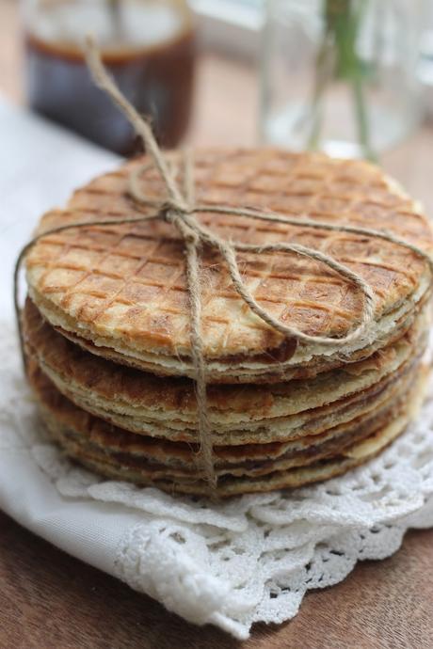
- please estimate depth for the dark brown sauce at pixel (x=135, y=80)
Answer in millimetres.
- approx. 539 mm
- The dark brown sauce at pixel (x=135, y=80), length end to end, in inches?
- approx. 2.6 in
